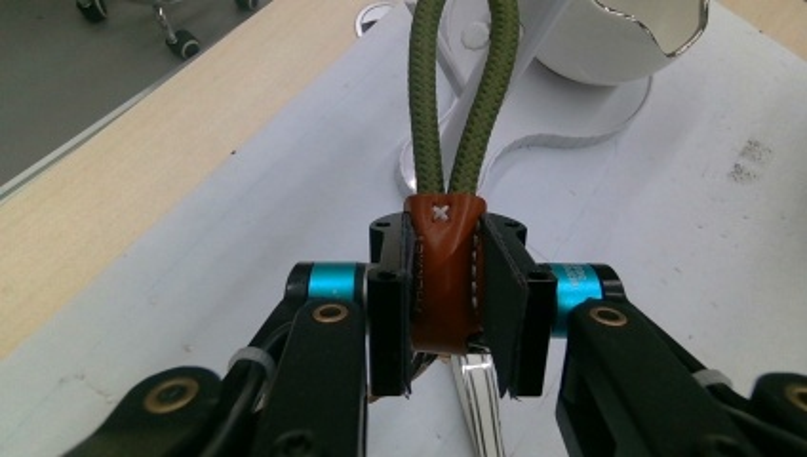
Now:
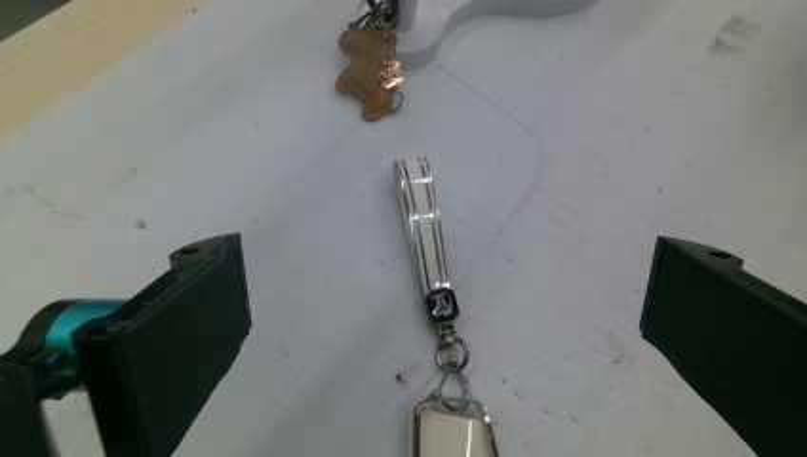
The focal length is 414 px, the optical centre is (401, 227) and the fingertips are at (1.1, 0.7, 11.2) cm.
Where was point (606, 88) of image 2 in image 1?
[639, 226]
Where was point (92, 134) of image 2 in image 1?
[141, 306]
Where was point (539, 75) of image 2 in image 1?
[577, 213]
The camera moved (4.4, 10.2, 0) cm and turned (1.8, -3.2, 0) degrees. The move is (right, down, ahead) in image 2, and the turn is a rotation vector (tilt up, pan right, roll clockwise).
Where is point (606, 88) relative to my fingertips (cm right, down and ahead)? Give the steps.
Match in image 1: (639, 226)
Lens distortion: small
Without the rotation = (639, 226) rotated by (-1.8, 3.2, 0) degrees = (671, 239)
Shift in y = 239 - 88 = 151 px
Pixels from centre = 239 - 227 = 12 px
Depth = (focal length * move down - pixels from centre * move ahead) / shift = (414 * 10.2 - 12 * 0) / 151 = (4222.8 - 0) / 151 = 4222.8 / 151 = 28.0 cm
Right of the camera = (x - centre x) * depth / focal length = (606 - 401) * 28.0 / 414 = 13.9 cm
Down from the camera = (y - centre y) * depth / focal length = (88 - 227) * 28.0 / 414 = -9.4 cm
Offset = (right, down, depth) - fingertips = (13.9, -9.4, 28.0) - (1.1, 0.7, 11.2) = (12.8, -10.1, 16.8) cm
Between the fingers? no
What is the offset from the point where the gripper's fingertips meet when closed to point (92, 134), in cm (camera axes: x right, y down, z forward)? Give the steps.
Match in image 1: (141, 306)
Lens distortion: small
Without the rotation = (141, 306) rotated by (-1.8, 3.2, 0) degrees = (171, 317)
Shift in y = 317 - 134 = 183 px
Pixels from centre = 317 - 227 = 90 px
Depth = (focal length * move down - pixels from centre * move ahead) / shift = (414 * 10.2 - 90 * 0) / 183 = (4222.8 - 0) / 183 = 4222.8 / 183 = 23.1 cm
Right of the camera: about -17.5 cm
Down from the camera: about -5.3 cm
Offset = (right, down, depth) - fingertips = (-17.5, -5.3, 23.1) - (1.1, 0.7, 11.2) = (-18.6, -6.0, 11.9) cm
Between the fingers? no
